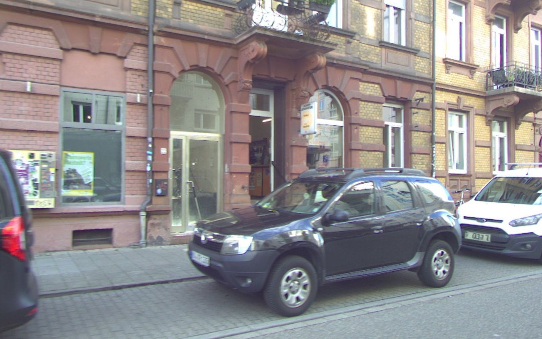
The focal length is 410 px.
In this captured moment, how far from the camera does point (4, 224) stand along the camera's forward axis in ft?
10.6

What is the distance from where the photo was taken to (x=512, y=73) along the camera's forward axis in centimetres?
1511

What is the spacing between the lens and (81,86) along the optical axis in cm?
787

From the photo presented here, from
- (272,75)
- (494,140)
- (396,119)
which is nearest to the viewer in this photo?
(272,75)

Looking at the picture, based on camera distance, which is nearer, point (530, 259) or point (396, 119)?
point (530, 259)

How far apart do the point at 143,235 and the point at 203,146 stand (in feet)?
11.8

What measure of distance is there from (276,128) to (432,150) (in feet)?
19.3

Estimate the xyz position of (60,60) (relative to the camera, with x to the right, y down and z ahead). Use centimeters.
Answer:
(-413, -206, 770)

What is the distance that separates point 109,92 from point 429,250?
674 centimetres

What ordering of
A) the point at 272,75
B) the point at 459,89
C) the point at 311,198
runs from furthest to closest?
the point at 459,89 > the point at 272,75 > the point at 311,198

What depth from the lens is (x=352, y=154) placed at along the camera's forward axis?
1193cm

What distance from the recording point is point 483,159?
51.4ft

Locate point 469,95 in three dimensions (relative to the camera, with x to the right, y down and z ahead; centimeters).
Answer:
(689, -250, 1532)

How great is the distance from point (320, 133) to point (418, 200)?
20.7 feet

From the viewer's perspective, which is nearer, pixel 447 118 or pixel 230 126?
pixel 230 126

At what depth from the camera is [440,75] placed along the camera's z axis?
47.2 ft

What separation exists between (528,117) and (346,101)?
9.69 m

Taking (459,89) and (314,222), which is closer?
(314,222)

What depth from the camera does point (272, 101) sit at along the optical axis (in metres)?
11.3

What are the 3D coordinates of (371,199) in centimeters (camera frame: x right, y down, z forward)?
(136, 40, 585)

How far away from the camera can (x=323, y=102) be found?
12977mm

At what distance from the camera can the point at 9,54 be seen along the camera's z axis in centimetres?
719

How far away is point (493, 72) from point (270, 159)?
9.14 m
